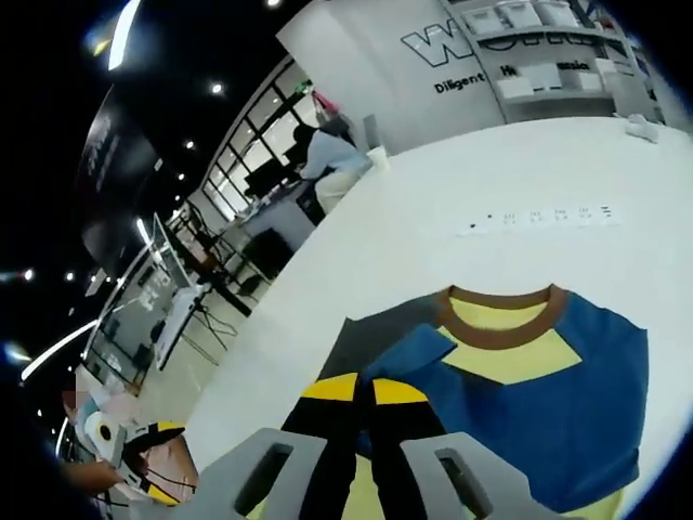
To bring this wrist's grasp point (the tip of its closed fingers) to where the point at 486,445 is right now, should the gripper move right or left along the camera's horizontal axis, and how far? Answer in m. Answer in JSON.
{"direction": "right", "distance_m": 0.086}

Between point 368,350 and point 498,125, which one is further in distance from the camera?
point 498,125

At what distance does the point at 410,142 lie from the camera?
7.028 ft

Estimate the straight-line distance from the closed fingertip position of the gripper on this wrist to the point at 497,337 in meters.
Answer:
0.130

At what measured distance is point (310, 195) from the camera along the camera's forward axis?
2055 millimetres

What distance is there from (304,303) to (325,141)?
1.808m

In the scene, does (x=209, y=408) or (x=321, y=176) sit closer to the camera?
(x=209, y=408)

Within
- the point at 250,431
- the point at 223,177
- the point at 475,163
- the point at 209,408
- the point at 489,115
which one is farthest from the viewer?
the point at 223,177

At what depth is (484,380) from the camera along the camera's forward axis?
0.527 feet

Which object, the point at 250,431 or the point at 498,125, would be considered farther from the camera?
the point at 498,125

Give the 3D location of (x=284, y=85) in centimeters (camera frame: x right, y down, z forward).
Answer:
(-119.1, -292.4, 258.7)

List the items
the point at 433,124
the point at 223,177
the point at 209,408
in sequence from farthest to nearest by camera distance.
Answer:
the point at 223,177 > the point at 433,124 > the point at 209,408

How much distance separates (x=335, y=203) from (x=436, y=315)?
190.1 centimetres

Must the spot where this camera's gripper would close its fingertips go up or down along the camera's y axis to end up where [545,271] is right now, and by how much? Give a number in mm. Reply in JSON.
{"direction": "up", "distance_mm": 54}

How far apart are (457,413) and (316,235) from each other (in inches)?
22.67

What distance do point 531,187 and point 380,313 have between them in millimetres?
332

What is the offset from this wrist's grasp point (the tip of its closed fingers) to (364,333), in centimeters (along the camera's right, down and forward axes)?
(-0.6, 2.2, 14.9)

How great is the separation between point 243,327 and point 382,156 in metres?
0.710

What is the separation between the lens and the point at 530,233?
0.785 ft

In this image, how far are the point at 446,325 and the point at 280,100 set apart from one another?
4.101 metres

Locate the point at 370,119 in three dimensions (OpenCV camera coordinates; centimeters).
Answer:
(9.7, -131.5, 169.0)

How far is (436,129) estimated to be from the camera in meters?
1.980

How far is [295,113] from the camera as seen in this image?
2.963 m

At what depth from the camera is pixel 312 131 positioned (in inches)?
69.23

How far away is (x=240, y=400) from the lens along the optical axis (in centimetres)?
30.8

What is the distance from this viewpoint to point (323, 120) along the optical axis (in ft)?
6.892

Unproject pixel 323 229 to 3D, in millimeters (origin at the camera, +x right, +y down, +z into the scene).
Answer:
(-107, -121, 658)
